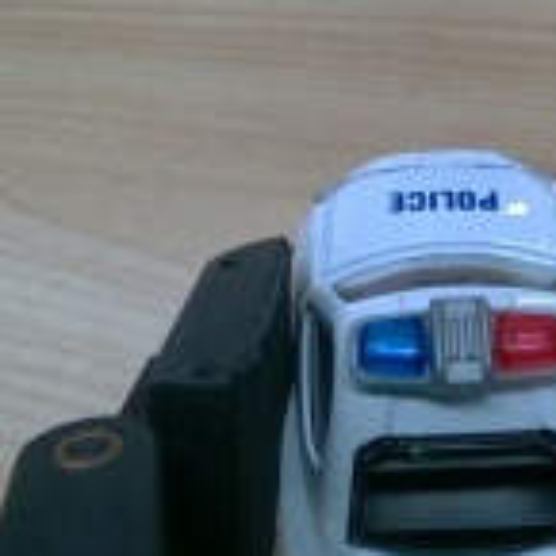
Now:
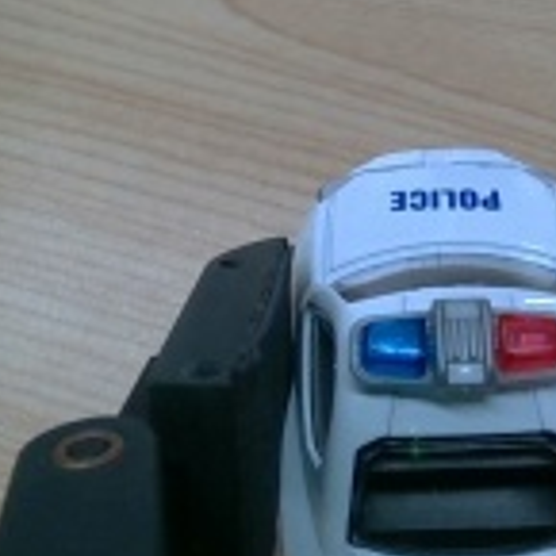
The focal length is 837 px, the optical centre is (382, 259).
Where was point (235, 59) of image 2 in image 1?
out of view
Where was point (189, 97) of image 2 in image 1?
out of view
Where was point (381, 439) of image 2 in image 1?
moved
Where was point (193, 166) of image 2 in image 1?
out of view
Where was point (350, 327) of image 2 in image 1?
moved
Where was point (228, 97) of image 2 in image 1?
out of view
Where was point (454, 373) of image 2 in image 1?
moved
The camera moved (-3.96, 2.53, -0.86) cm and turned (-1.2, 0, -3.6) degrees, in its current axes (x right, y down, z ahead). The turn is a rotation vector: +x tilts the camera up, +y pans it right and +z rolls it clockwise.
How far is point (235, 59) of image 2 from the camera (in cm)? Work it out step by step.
Match in image 1: out of view, so can't triangulate
Depth by eye ~ 14.4 cm
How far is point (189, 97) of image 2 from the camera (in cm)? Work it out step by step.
Match in image 1: out of view, so can't triangulate
Depth by eye ~ 14.2 cm
